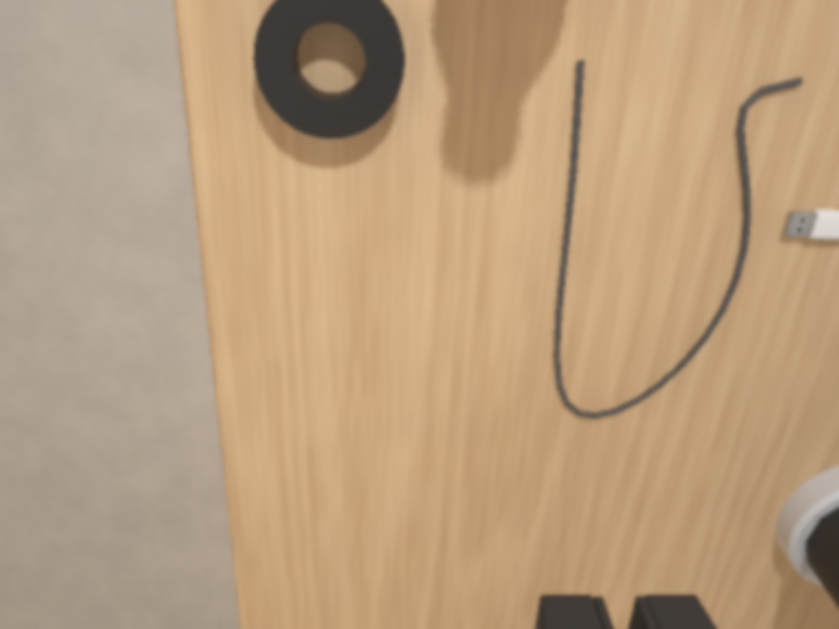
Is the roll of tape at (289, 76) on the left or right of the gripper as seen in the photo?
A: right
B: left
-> B
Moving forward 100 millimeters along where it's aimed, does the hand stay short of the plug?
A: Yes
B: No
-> A
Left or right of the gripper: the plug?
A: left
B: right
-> B
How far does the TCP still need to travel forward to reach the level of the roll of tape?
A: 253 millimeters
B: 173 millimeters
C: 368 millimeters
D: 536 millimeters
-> A
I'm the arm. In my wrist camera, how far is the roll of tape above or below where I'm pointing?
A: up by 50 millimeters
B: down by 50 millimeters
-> A
